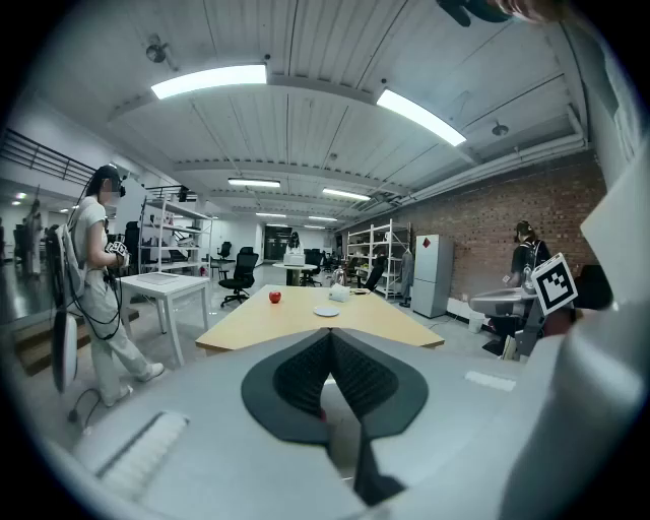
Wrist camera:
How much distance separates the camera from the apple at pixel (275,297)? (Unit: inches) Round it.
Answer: Around 36 inches.
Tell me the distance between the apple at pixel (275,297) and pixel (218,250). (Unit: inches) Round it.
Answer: Around 239 inches.
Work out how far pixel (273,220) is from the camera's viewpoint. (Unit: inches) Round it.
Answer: Around 223 inches.
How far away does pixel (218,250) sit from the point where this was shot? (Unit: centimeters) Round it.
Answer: Around 541 centimeters.
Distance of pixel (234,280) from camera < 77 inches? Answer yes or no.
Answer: No.
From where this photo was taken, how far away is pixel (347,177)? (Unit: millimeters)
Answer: Around 3103 millimeters.
